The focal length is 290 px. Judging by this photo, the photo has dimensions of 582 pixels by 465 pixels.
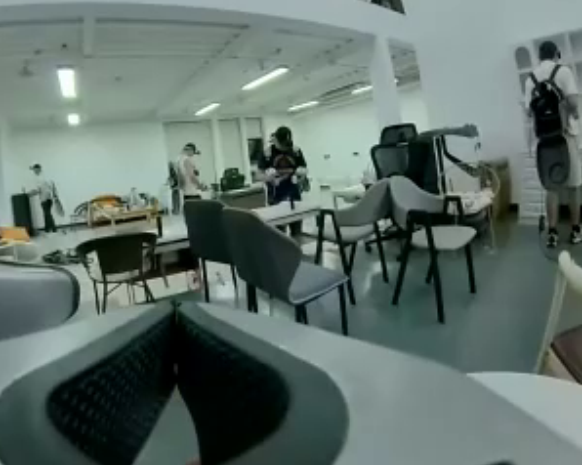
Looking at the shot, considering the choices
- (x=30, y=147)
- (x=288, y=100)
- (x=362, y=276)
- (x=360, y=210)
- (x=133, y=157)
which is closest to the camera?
(x=360, y=210)

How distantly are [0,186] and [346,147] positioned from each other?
7700 millimetres

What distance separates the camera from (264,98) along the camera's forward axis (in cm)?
586.9

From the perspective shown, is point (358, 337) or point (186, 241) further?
point (186, 241)

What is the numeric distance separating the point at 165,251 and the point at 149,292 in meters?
0.35

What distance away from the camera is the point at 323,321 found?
2.01 meters

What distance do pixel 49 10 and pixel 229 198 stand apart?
12.860 ft

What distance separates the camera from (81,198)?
4965 millimetres

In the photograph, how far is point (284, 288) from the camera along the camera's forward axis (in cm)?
131.0

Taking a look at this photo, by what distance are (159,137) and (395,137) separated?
5038mm

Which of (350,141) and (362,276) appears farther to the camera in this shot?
(350,141)

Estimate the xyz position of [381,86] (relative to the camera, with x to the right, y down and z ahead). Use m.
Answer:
(1.307, -1.834, 3.804)

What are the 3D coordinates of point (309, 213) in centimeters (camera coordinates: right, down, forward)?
(18.5, -18.1, 307.9)

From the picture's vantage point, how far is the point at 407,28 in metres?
3.98

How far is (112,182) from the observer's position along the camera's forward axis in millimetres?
5321

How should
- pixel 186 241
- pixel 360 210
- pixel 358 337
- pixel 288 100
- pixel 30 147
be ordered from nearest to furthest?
pixel 358 337
pixel 360 210
pixel 186 241
pixel 30 147
pixel 288 100

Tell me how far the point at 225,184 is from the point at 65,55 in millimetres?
3569

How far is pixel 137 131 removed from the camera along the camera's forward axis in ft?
17.72

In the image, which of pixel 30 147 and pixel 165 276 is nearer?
pixel 165 276

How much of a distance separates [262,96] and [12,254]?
5535 millimetres

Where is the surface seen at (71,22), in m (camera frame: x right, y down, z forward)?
(-1.996, -2.012, 1.817)

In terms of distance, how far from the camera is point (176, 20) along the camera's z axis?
2.45 metres

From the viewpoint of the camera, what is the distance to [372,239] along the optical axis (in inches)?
129.57
